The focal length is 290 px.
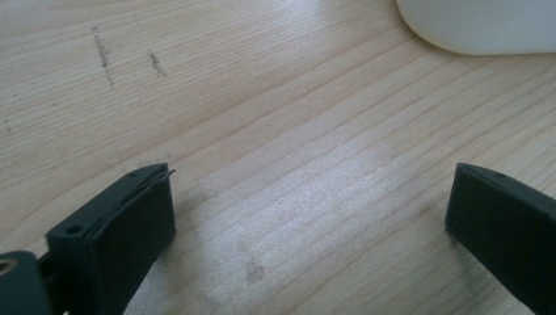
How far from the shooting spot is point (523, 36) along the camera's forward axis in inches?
5.41

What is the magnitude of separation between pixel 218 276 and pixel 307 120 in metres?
0.068

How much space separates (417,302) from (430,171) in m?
0.047

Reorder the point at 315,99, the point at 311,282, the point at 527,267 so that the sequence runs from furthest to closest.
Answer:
the point at 315,99
the point at 311,282
the point at 527,267

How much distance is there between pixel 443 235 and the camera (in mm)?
97

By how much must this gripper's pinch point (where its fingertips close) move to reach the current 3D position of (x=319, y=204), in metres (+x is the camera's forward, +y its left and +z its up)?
(-0.011, -0.005, -0.009)

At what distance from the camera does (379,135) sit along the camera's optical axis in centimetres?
11.4

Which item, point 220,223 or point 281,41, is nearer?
point 220,223

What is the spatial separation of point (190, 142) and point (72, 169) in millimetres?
45

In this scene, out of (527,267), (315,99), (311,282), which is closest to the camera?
(527,267)

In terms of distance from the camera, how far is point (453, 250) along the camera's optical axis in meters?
0.094

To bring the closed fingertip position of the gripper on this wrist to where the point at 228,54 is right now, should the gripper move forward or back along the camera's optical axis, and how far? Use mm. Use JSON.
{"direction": "forward", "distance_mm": 20}

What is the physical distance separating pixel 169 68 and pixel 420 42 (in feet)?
0.392

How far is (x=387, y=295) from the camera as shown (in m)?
0.089

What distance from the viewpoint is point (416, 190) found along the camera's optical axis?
104 mm

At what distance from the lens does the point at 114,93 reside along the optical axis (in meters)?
0.124

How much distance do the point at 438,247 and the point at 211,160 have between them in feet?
0.283

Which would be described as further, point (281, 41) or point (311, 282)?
point (281, 41)

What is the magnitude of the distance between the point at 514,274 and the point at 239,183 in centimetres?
8.3

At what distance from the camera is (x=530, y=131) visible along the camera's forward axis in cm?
11.5

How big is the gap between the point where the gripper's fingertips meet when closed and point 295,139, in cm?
1.5

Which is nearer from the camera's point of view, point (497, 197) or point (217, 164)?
point (497, 197)

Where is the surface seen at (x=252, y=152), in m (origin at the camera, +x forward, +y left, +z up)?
(0.112, 0.010, 0.002)

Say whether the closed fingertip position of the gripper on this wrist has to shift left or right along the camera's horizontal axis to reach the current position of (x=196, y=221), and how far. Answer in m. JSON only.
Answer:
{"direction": "left", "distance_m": 0.039}

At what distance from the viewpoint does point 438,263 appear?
0.306ft

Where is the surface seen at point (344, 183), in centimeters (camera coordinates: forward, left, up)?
(10.6, -2.4, -1.0)

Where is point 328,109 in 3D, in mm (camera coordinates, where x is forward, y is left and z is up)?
(120, -21, 20)
